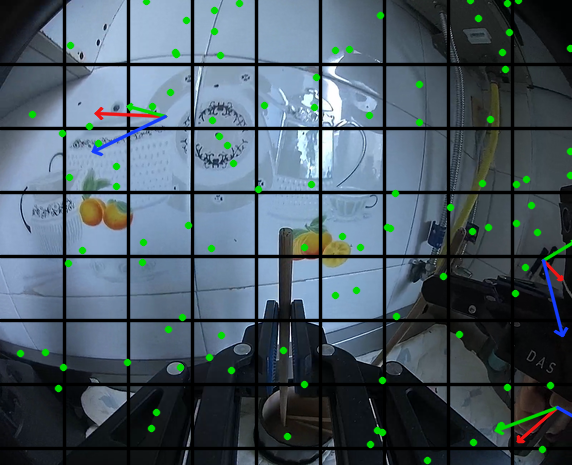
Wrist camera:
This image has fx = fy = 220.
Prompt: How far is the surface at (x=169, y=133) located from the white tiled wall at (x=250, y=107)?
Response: approximately 3.1 inches

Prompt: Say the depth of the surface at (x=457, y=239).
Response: approximately 4.3 inches

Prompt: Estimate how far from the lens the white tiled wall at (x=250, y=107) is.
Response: approximately 7.0 inches

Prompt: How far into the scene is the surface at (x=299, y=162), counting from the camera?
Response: approximately 8.6 inches

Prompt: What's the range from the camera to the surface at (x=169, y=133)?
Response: approximately 6.3 inches

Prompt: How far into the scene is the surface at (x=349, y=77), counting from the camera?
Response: approximately 7.7 inches

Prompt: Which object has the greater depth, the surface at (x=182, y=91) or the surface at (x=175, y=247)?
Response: the surface at (x=175, y=247)

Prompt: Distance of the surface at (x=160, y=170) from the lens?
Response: approximately 6.7 inches

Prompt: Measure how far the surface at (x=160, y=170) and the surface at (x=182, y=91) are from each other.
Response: approximately 3.1 inches

